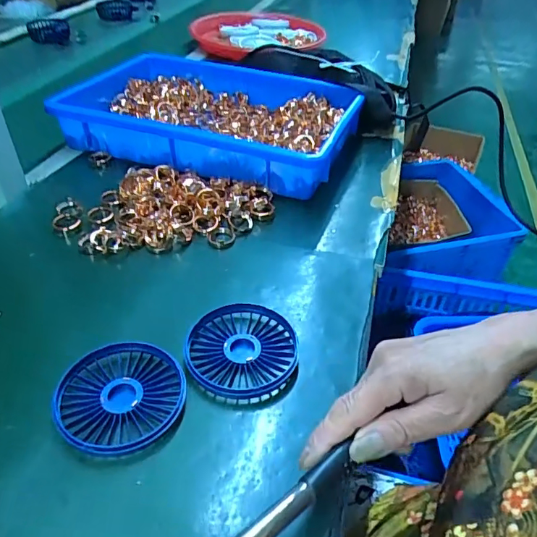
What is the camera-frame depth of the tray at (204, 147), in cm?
61.3
